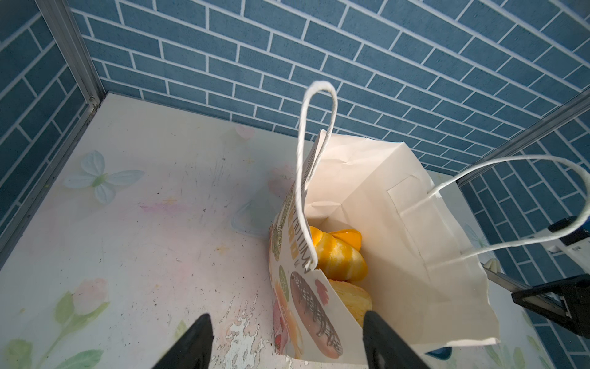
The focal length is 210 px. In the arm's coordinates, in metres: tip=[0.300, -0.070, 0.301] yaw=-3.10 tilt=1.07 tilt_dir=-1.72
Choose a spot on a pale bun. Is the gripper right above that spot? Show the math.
Pale bun: pixel (351, 298)
Where the gripper would land: (223, 340)
Offset right in the image ~ 0.107 m
Offset up in the image ~ 0.030 m
Image right, in the arm's axes = (cos(yaw), sin(yaw)) = (cos(-3.10), sin(-3.10)) = (-0.999, -0.042)
Image up, in the arm's axes = (-sin(yaw), cos(yaw)) = (0.042, -0.999)
Move = offset right * image right + offset up * image up = 0.107 * (-0.999, -0.042) + 0.030 * (0.042, -0.999) = (-0.106, -0.034) m
Goal = tip + move = (0.300, -0.070) + (-0.106, -0.034) = (0.194, -0.104) m
Distance to move = sqrt((-0.106)**2 + (-0.034)**2) = 0.111 m
Lined up (within 0.02 m)? 0.111 >= 0.02, so no
